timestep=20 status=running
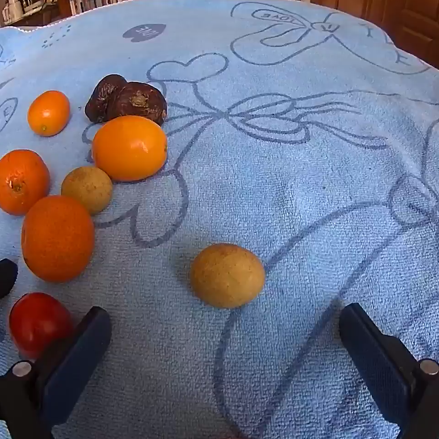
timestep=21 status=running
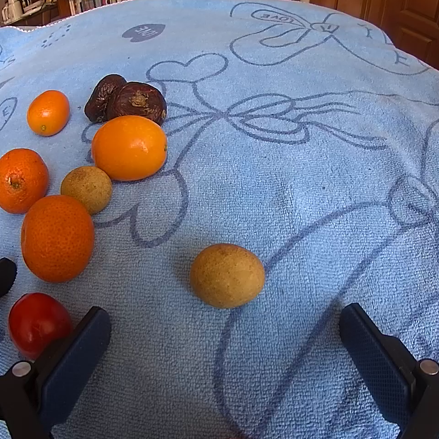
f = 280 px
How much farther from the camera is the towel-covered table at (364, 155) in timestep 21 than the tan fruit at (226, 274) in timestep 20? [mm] 64 mm
